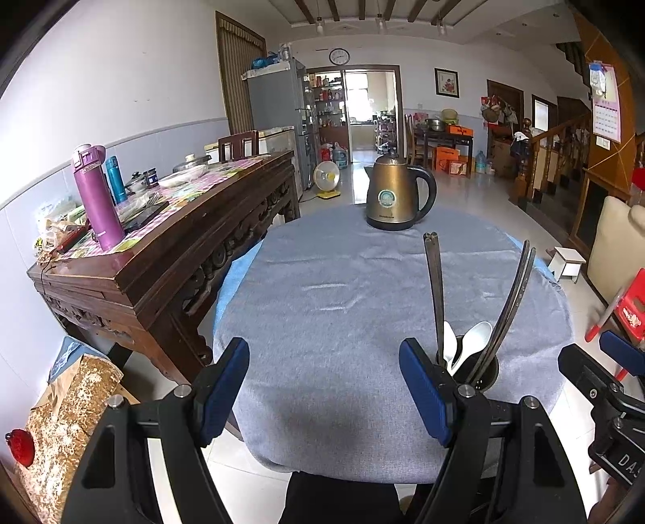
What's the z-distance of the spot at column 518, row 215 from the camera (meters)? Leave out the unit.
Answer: 2.203
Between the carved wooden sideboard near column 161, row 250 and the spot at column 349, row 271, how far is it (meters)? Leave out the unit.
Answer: 0.393
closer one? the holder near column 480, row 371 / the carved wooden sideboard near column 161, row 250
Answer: holder
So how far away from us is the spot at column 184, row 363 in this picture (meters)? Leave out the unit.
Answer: 0.420
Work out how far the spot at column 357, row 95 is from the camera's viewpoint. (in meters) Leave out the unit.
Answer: 3.833
